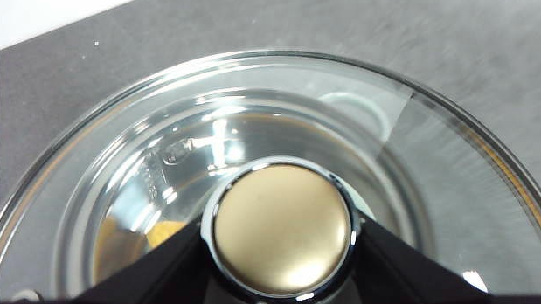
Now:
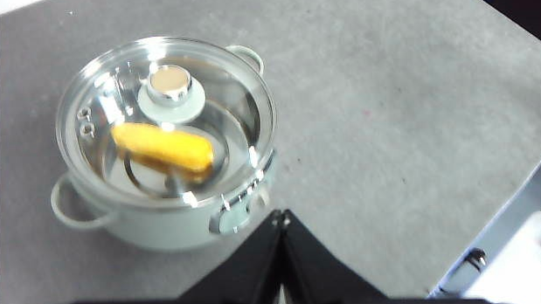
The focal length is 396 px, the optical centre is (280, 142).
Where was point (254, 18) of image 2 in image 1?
[336, 43]
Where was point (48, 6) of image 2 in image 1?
[67, 35]
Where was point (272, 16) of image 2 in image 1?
[359, 39]
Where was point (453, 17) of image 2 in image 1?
out of view
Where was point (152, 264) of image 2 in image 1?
out of view
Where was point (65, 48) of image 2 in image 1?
[87, 91]
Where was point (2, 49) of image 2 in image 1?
[2, 94]
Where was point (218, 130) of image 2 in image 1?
hidden
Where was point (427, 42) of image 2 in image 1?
out of view
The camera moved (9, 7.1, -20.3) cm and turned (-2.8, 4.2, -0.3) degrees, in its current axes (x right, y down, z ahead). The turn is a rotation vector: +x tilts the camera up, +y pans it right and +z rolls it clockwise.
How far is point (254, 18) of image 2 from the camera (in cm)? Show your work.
Same point in image 1: (336, 43)
Lens distortion: small
Without the rotation = (336, 43) rotated by (2.8, -4.2, 0.3) degrees = (308, 23)
Shift in x = 308 - 254 = 54 px
Pixels from centre = 308 - 280 = 28 px
Depth = (focal length · move right - pixels from centre · move ahead) / shift = (396 · 9 - 28 · (-20.3)) / 54 = (3564 - (-568.4)) / 54 = 4132.4 / 54 = 76.5 cm
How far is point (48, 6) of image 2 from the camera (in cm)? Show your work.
Same point in image 1: (67, 35)
Lens distortion: small
Without the rotation = (67, 35) rotated by (2.8, -4.2, 0.3) degrees = (25, 7)
Shift in x = 25 - 48 = -23 px
Pixels from centre = 25 - 280 = -255 px
Depth = (focal length · move right - pixels from centre · move ahead) / shift = (396 · 9 - (-255) · (-20.3)) / (-23) = (3564 - 5176.5) / (-23) = -1612.5 / (-23) = 70.1 cm
